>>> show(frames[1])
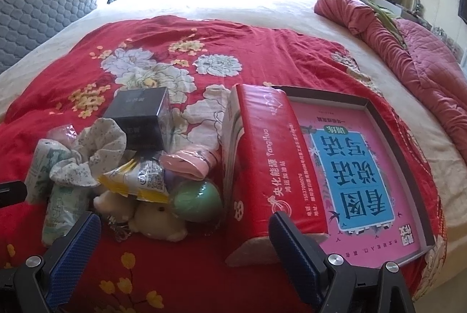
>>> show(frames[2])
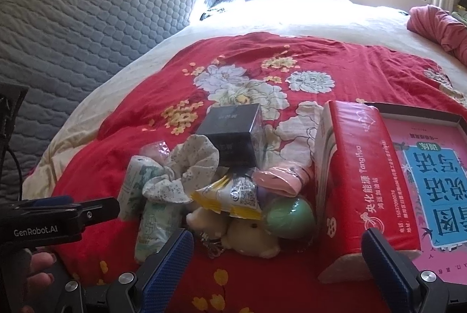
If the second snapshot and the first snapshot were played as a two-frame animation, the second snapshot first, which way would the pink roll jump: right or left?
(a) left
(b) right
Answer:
a
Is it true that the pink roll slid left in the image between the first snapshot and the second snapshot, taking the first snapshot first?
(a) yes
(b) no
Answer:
b
